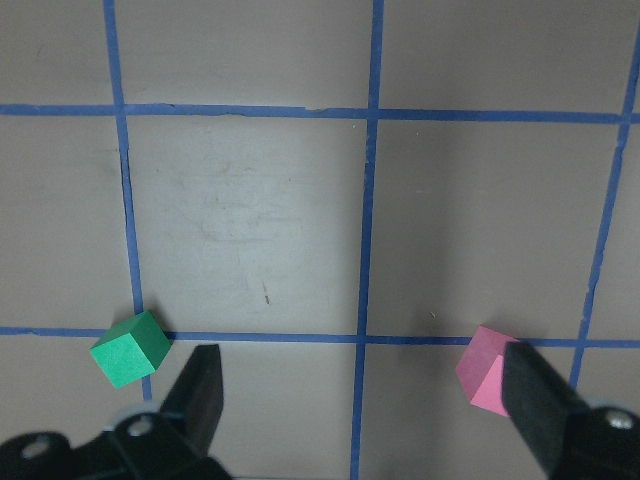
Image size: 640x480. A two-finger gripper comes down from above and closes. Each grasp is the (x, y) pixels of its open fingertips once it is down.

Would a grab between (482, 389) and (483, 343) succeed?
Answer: No

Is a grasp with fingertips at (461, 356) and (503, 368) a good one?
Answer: Yes

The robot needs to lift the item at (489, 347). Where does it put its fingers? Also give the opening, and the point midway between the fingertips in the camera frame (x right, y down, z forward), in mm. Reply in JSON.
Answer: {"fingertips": [[459, 357], [505, 376]], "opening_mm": 54, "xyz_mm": [159, 132, 480]}

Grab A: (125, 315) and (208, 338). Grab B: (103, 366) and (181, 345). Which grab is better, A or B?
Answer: B

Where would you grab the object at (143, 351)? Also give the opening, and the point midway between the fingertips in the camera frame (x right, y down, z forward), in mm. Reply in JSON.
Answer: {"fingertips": [[109, 316], [160, 370]], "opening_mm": 77, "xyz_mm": [-200, 110, 485]}

